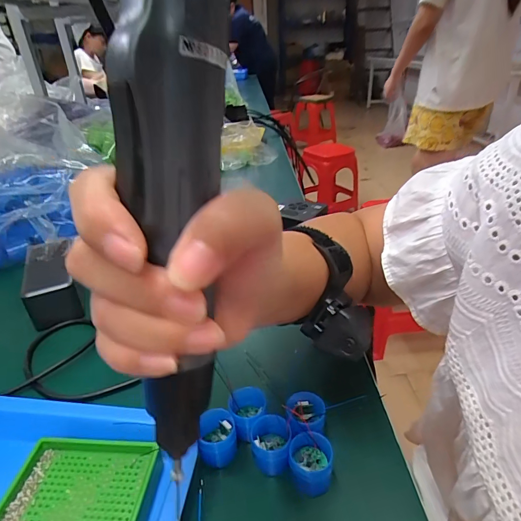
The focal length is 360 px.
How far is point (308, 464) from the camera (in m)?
0.241
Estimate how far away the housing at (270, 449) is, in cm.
26.7
